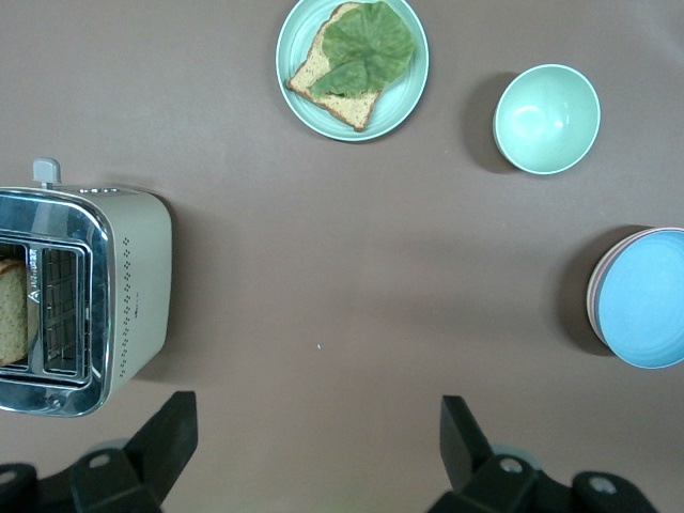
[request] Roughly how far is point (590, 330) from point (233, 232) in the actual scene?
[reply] Roughly 556 millimeters.
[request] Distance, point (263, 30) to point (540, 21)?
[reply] Close to 370 millimeters.
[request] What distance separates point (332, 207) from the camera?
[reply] About 591 millimeters.
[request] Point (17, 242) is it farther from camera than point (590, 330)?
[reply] no
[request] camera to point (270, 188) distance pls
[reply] I'd estimate 585 millimeters.
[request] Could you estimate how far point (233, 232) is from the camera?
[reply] I'd say 596 millimeters.
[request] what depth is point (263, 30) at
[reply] Looks like 547 millimeters.
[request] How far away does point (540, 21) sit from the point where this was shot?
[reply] About 549 millimeters from the camera.
